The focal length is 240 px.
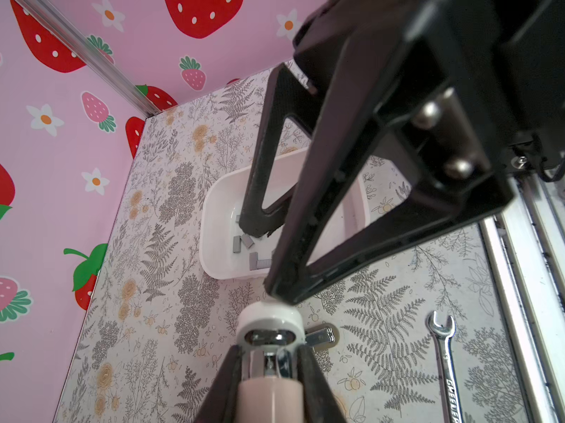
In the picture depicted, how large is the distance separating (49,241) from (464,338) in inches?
28.68

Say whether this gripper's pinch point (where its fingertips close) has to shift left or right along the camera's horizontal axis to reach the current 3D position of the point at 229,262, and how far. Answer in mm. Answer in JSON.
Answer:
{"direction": "left", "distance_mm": 85}

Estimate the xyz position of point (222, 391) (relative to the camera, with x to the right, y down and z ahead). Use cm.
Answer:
(-1.7, 4.9, 6.6)

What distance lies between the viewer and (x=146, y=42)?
582 millimetres

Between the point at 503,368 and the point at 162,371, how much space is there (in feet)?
1.48

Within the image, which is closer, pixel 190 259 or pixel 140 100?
pixel 190 259

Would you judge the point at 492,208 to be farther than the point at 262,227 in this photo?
No

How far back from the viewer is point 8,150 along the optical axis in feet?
1.45

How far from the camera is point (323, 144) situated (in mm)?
66

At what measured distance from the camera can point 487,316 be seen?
0.849ft

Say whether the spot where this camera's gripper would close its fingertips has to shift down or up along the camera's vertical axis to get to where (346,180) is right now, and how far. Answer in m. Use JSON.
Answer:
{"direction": "up", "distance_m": 0.063}

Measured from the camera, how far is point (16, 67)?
0.47m

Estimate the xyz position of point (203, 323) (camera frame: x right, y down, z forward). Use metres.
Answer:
(-0.131, 0.172, 0.379)

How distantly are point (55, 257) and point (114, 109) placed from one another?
0.40m

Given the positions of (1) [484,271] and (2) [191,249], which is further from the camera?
(2) [191,249]

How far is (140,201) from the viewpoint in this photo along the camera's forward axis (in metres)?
0.57

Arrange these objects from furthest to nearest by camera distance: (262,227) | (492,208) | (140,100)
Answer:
1. (140,100)
2. (262,227)
3. (492,208)

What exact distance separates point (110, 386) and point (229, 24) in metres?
0.73

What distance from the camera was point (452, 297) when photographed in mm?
276

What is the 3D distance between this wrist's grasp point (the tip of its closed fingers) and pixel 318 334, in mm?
228

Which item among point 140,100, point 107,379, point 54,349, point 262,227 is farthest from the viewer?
point 140,100

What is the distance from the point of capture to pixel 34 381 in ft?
1.39

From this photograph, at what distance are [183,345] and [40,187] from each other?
445mm

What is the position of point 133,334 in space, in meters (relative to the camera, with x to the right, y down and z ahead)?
(-0.280, 0.216, 0.424)

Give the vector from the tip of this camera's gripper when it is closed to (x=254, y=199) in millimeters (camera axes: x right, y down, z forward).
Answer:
(-10, -60, 37)

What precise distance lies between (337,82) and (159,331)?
47.3cm

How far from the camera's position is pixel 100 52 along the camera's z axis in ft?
1.98
